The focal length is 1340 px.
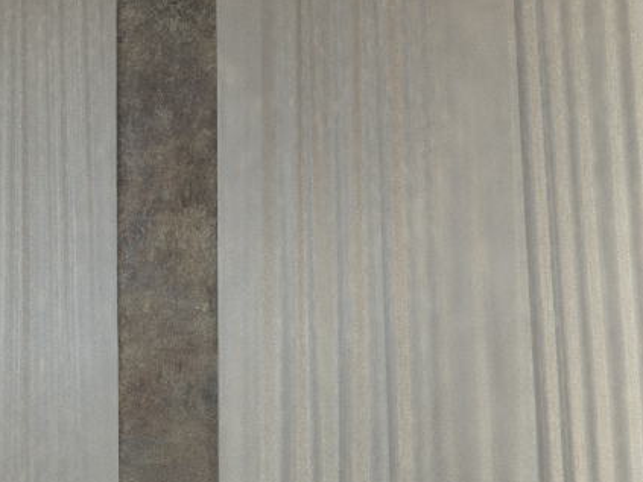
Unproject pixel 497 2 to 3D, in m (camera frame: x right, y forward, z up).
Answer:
(1.42, 11.52, 1.94)

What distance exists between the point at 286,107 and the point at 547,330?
2.93m

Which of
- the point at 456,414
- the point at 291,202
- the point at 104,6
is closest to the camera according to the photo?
the point at 456,414

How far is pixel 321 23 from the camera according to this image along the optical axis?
1180 cm

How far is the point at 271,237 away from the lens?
449 inches

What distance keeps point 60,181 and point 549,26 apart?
434 centimetres

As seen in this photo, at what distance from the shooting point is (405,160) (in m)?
11.3

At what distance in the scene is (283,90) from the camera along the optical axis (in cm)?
1171

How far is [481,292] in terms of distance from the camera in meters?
10.9

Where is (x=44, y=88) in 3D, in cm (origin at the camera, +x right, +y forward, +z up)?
(-252, 1216, 139)

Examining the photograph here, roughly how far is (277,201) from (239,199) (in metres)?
0.32

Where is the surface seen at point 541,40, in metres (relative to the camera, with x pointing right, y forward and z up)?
(1.76, 11.38, 1.60)

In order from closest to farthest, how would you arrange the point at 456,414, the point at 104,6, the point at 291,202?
the point at 456,414 < the point at 291,202 < the point at 104,6

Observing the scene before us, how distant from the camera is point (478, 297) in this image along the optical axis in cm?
1089

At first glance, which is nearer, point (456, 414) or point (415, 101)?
point (456, 414)

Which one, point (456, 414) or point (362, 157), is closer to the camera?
point (456, 414)

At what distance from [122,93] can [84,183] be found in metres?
0.94

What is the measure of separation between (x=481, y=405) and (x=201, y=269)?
2.68 meters

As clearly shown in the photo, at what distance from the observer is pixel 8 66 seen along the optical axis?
12295mm

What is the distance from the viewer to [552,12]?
11.4m

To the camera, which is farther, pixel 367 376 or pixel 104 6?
pixel 104 6

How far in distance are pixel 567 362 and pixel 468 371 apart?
2.45 ft

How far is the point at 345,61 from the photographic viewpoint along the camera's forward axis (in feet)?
38.1
